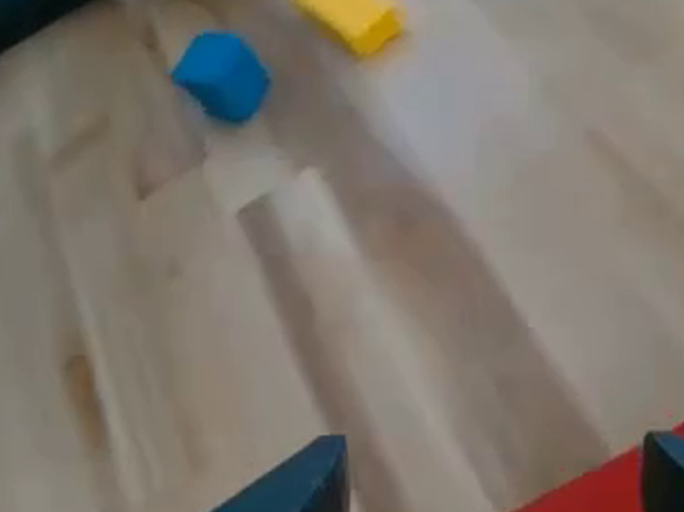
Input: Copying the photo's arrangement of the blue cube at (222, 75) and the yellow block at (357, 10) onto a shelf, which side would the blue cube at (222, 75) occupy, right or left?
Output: left
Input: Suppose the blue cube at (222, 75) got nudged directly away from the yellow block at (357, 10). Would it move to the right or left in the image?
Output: left
